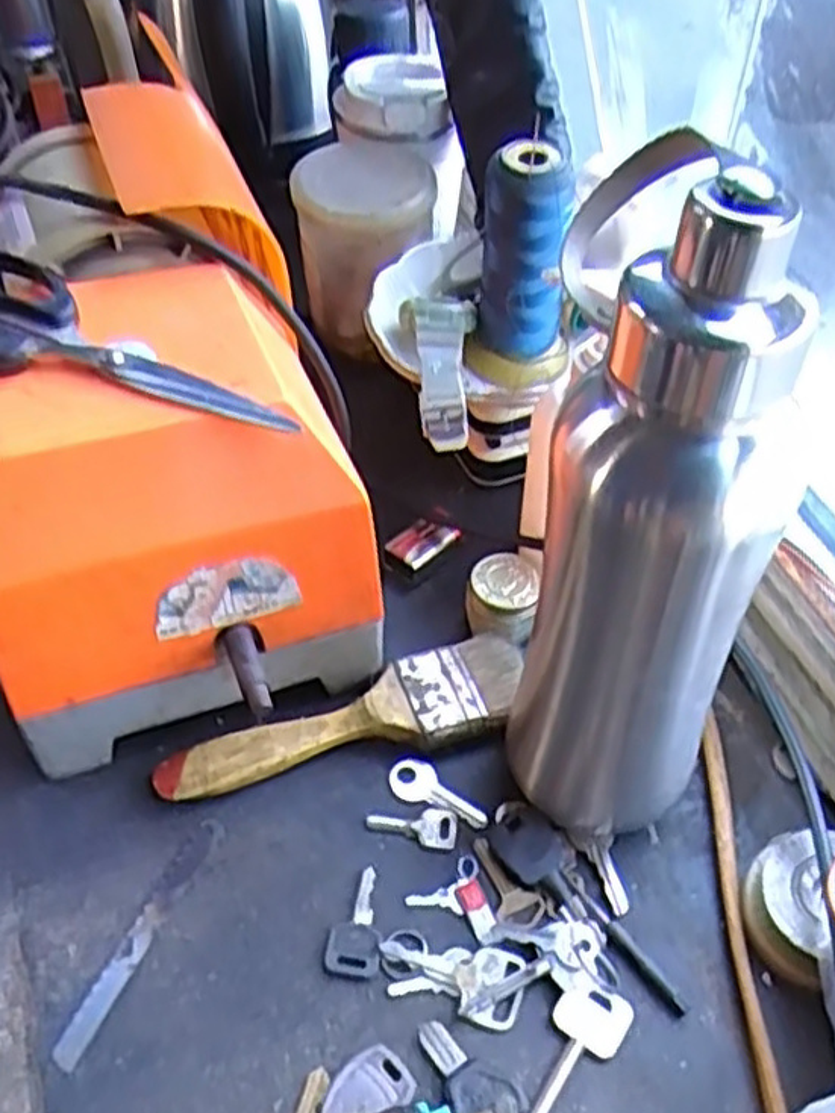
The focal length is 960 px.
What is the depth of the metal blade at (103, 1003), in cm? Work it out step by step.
Endpoints: (152, 915), (58, 1068)
Actual size ≈ 6.9 cm
Apparent size = sqrt((152 - 58)^2 + (1068 - 915)^2) = 180 px
Distance from the camera = focal length * actual size / apparent size = 960 * 6.9 / 180 = 36.8 cm
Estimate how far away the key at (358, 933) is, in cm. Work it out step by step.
Endpoints: (367, 867), (366, 980)
Actual size ≈ 4.6 cm
Apparent size = sqrt((367 - 366)^2 + (980 - 867)^2) = 113 px
Distance from the camera = focal length * actual size / apparent size = 960 * 4.6 / 113 = 39.1 cm
